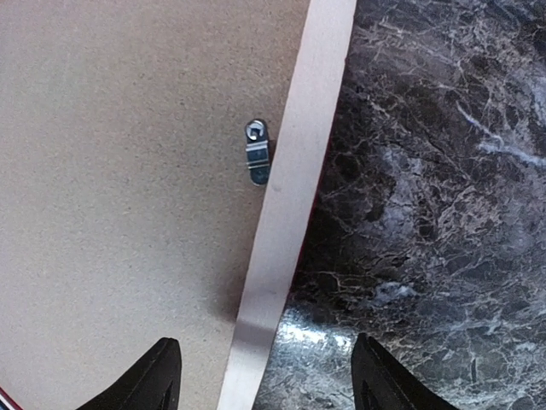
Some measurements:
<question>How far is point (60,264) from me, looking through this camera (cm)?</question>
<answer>Around 13.3 centimeters.</answer>
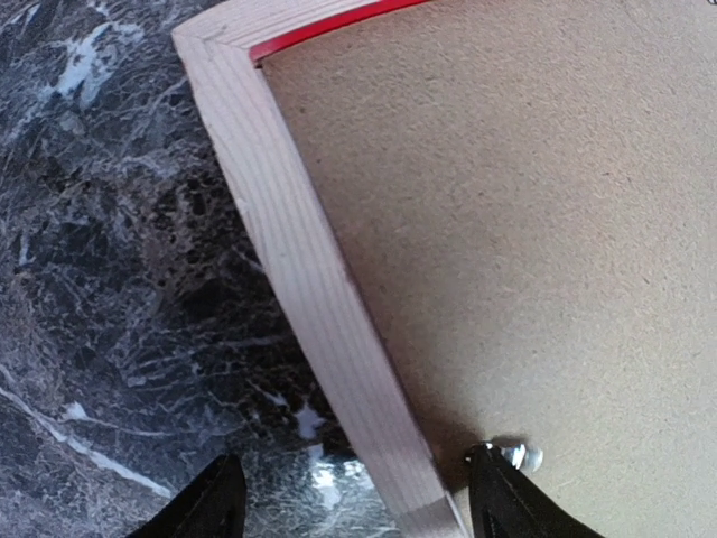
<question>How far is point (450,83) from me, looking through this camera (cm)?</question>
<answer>Around 9.2 centimeters.</answer>
